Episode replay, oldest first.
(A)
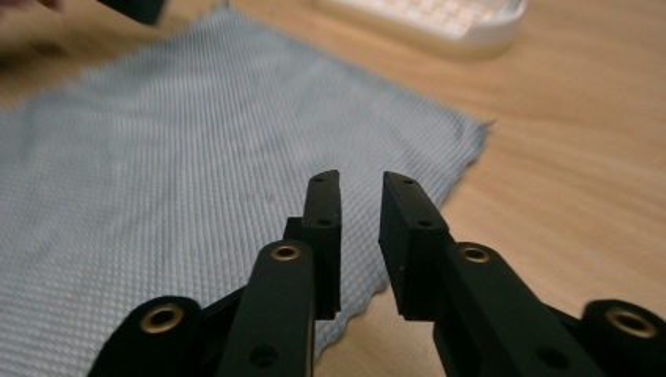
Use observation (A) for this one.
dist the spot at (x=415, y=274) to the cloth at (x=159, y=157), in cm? 15.9cm
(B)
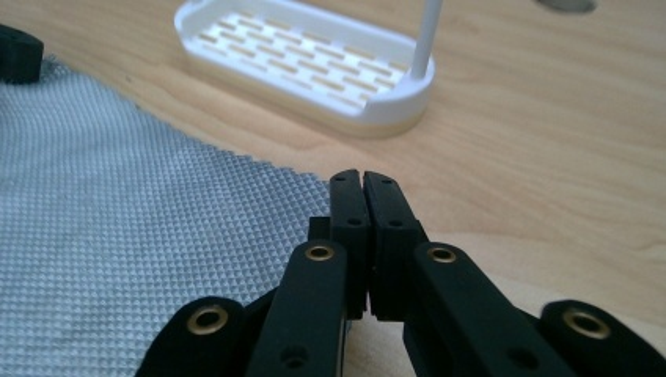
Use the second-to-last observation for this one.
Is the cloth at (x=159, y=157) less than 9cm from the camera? nope
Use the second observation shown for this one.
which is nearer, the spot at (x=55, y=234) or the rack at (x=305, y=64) the spot at (x=55, y=234)
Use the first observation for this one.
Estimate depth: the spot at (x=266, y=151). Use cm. 18.1cm
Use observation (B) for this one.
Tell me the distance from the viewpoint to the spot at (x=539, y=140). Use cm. 18.1cm
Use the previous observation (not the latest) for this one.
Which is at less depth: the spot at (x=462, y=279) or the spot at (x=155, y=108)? the spot at (x=462, y=279)
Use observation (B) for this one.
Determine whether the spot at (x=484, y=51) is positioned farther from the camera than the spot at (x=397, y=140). yep
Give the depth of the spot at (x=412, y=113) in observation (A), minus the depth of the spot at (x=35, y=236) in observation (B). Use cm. 5.1cm
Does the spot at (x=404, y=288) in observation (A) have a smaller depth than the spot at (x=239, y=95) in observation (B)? yep
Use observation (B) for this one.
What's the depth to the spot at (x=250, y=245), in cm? 13.5cm
